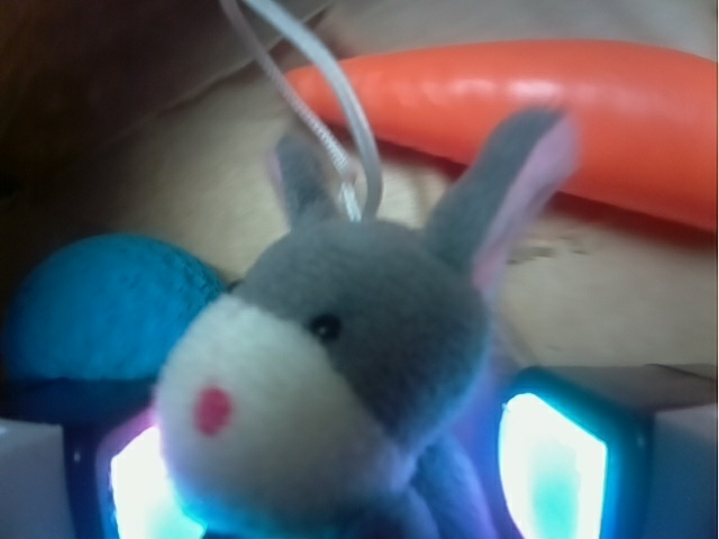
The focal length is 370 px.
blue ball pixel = (96,326)
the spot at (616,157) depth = 5.8 cm.
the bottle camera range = No bottle in this image.
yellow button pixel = Not in this picture.
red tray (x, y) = Not visible.
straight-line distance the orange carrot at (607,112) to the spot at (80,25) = 10.1 cm.
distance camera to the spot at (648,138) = 5.5 cm.
